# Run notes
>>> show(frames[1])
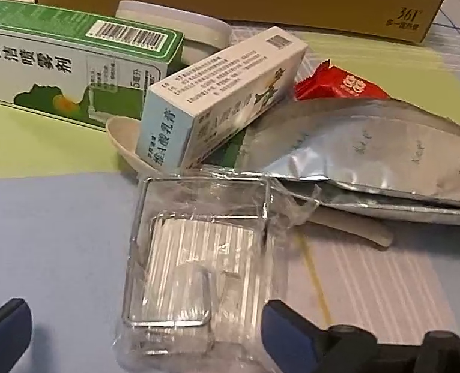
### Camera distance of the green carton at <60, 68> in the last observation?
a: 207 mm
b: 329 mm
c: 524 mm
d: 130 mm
a

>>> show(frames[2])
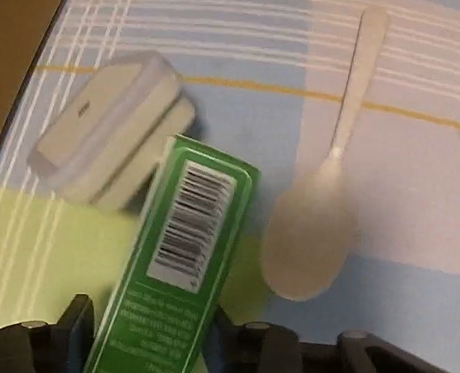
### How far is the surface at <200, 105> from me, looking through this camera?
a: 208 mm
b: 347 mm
a

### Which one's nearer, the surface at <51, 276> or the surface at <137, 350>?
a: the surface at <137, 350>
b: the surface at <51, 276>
a

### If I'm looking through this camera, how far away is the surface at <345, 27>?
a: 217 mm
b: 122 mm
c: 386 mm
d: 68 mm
a

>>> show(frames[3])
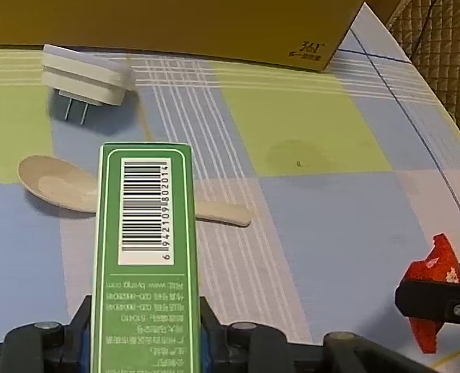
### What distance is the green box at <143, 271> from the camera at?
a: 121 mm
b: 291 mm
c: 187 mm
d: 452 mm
a

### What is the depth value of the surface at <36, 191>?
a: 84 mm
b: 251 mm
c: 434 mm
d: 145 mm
b

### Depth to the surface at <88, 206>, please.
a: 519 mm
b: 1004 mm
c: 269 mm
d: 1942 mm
c

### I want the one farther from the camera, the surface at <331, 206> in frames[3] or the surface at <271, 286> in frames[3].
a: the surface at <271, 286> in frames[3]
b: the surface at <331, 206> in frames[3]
b

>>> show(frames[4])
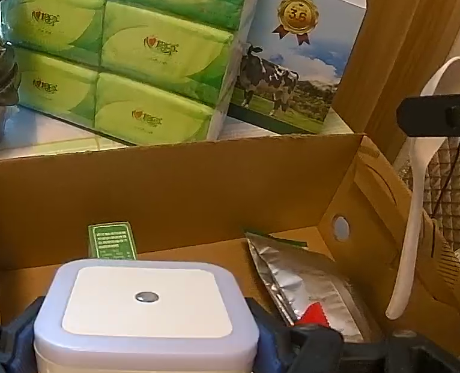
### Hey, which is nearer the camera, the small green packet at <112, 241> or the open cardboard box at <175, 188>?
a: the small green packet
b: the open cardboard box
a

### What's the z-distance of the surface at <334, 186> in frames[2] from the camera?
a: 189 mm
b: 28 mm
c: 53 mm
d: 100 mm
a

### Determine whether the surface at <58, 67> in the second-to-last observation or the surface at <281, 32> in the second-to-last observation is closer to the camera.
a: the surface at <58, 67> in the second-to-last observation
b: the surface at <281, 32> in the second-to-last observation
a

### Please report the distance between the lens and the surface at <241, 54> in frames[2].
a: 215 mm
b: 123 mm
a

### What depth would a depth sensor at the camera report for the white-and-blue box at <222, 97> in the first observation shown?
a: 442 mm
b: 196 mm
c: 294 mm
b

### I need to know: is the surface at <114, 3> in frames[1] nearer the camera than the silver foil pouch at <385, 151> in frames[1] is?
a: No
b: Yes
a

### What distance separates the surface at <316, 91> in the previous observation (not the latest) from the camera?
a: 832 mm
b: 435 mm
b

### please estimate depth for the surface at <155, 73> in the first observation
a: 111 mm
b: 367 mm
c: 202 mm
c

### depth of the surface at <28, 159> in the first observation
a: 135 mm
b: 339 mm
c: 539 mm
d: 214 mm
d

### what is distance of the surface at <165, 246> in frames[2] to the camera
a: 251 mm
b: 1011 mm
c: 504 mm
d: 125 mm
d

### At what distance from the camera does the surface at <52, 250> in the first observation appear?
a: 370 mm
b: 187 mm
b

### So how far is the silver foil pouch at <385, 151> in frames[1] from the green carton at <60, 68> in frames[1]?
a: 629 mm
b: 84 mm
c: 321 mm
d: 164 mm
d

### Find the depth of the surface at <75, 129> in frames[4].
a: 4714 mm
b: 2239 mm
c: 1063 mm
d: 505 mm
d

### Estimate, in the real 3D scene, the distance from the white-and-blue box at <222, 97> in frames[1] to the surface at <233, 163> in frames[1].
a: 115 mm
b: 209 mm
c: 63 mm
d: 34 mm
d

